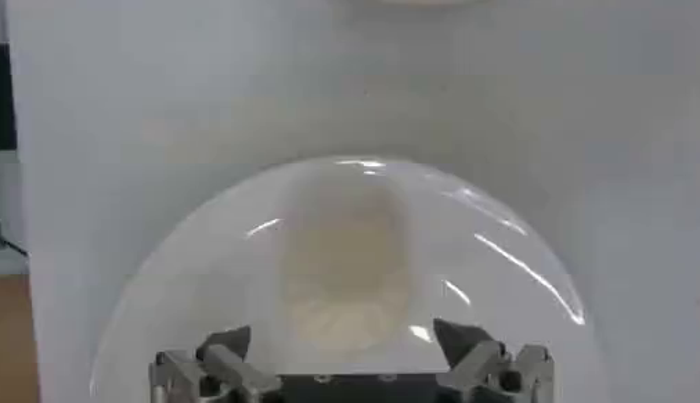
please estimate depth for the plated bun near (345,274)
Report lengths in mm. -> 287mm
Depth estimate for point (376,107), please. Report lengths in mm. -> 303mm
Less than 400mm from the camera: is that where point (484,89) is? Answer yes or no. -> yes
